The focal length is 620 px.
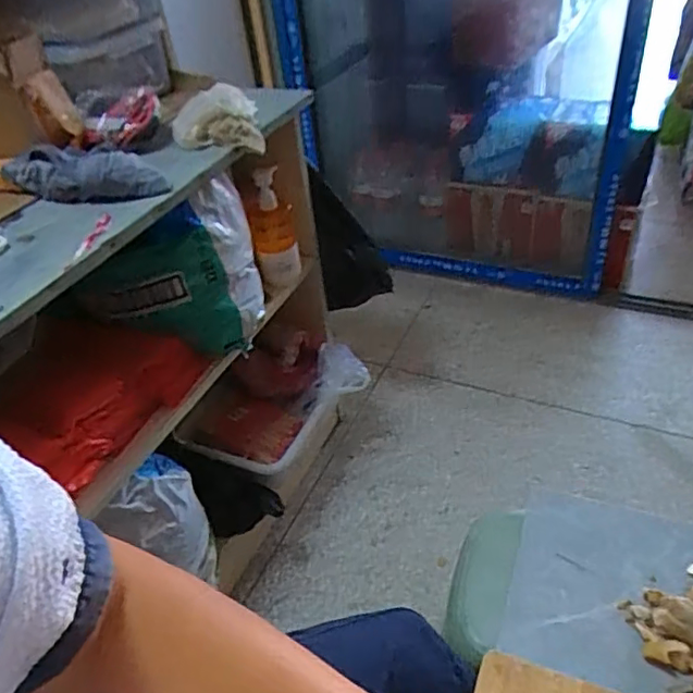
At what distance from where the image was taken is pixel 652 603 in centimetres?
39.9

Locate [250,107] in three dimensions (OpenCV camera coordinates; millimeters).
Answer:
(-146, -365, 951)

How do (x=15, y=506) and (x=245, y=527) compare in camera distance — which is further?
(x=245, y=527)

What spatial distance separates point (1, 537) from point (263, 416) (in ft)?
3.32

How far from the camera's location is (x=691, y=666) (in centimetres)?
36.0

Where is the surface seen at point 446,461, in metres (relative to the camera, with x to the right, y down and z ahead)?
(0.231, 0.267, 1.434)

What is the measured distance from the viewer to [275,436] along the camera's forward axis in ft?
3.99

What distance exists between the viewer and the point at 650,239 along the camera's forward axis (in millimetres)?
2270

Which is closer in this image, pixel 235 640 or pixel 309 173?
pixel 235 640

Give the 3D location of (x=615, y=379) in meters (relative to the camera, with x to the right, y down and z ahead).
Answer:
(0.690, 0.084, 1.601)

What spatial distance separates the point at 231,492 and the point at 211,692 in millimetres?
893

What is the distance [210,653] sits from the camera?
0.31m

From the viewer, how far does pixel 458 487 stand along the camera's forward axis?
137.3cm

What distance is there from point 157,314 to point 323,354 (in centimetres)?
37.8

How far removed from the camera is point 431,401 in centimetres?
160.4

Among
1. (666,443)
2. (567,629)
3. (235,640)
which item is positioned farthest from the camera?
(666,443)

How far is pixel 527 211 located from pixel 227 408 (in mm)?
1166

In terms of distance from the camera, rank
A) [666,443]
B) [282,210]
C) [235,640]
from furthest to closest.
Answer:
[666,443]
[282,210]
[235,640]

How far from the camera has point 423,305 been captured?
1.99 meters

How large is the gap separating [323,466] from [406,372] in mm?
430

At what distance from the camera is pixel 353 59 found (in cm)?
267.5

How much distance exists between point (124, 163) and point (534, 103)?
1.44m
